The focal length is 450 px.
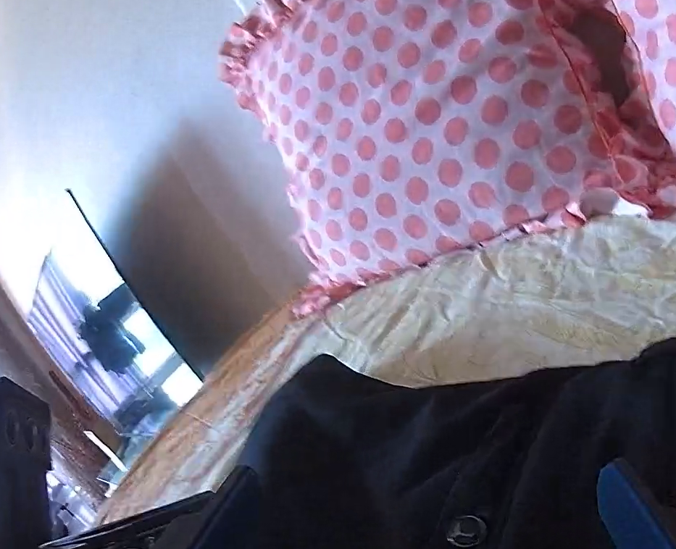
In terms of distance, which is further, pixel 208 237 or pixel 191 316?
pixel 191 316

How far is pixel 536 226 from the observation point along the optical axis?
408mm

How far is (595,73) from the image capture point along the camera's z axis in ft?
1.266

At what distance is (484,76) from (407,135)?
0.107m

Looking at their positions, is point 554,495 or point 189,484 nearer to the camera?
point 554,495

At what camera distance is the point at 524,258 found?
0.382m

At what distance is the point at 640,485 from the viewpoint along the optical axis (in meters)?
0.075

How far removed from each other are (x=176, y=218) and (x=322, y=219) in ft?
1.808

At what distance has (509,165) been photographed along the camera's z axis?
408 millimetres

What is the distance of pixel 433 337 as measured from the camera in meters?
0.360

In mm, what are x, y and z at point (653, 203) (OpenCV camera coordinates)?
(253, -69, 298)

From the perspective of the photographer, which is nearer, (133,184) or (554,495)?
(554,495)

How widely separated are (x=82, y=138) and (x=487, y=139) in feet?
3.567

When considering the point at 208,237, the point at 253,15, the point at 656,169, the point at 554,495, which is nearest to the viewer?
the point at 554,495

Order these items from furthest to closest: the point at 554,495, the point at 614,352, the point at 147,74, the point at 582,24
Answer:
the point at 147,74, the point at 582,24, the point at 614,352, the point at 554,495

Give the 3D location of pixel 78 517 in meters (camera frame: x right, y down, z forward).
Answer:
(-2.344, 1.875, 2.926)

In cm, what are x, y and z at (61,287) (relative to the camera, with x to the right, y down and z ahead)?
(-91.4, 0.5, 126.0)

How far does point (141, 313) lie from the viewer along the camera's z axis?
982mm

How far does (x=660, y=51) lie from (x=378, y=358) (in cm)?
39.0

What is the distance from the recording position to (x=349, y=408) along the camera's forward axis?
25.7 cm

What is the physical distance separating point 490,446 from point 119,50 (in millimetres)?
1036

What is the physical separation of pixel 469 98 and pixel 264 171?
451 mm

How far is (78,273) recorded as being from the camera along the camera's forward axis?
1112 millimetres
